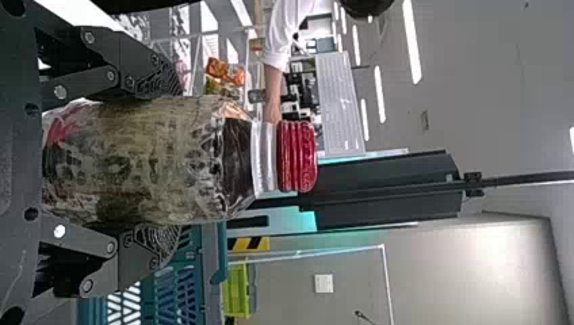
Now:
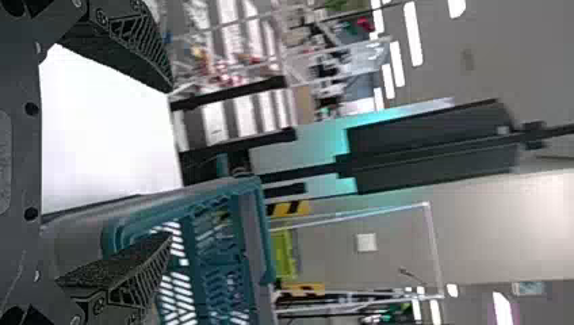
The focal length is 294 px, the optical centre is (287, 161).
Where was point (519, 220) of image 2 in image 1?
[465, 267]
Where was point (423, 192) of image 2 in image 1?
[379, 236]
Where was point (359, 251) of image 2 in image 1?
[316, 292]
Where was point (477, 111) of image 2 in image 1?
[427, 159]
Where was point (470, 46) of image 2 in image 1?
[426, 109]
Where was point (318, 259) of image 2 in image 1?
[274, 299]
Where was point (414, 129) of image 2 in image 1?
[373, 170]
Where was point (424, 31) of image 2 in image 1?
[388, 92]
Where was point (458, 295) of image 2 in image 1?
out of view
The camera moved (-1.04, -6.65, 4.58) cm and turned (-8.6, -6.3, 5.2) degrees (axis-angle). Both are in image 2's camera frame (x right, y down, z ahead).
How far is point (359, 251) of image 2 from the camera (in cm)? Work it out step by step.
Match in image 1: (316, 292)
Lens distortion: small
With the camera's turn undone = (316, 292) rotated by (8.6, 6.3, -5.2) degrees = (356, 240)
Shift in y = 240 - 251 = -11 px
Pixels from centre = 240 - 161 = 79 px
Depth = (focal length * move down - pixels from centre * move ahead) / shift = (294 * (-6.65) - 79 * 4.58) / (-11) = (-1955.1 - 361.82) / (-11) = -2316.92 / (-11) = 210.6 cm
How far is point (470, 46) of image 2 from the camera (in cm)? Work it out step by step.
Match in image 1: (426, 109)
Lens distortion: small
With the camera's turn undone = (426, 109) rotated by (8.6, 6.3, -5.2) degrees = (467, 41)
Shift in y = 41 - 46 = -5 px, too small to triangulate
Estimated depth ~ 349.1 cm
